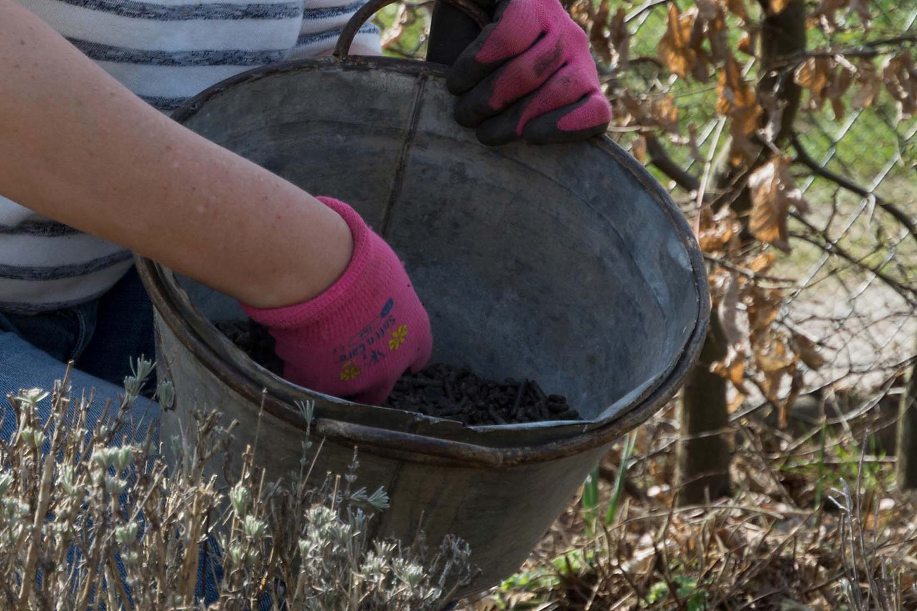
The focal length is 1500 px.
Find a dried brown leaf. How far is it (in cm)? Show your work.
Pixel: (773, 202)
Opposite edges: (771, 243), (775, 157)
Apparent size = √((775 - 771)² + (243 - 157)²) = 86 px
Real size ≈ 7.6 cm
Depth = focal length × real size / apparent size = 1500 × 7.6 / 86 = 132.6 cm
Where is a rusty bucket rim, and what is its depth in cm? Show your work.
Pixel: (405, 441)
Opposite edges: (139, 258), (685, 377)
Apparent size = √((685 - 139)² + (377 - 258)²) = 559 px
Real size ≈ 31.6 cm
Depth = focal length × real size / apparent size = 1500 × 31.6 / 559 = 84.8 cm
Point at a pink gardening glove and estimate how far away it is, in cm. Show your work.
Pixel: (354, 324)
Opposite edges: (321, 392), (389, 247)
Apparent size = √((389 - 321)² + (392 - 247)²) = 160 px
Real size ≈ 10.2 cm
Depth = focal length × real size / apparent size = 1500 × 10.2 / 160 = 95.6 cm
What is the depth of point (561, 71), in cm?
102.8
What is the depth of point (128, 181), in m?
0.824
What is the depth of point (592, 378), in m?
1.111
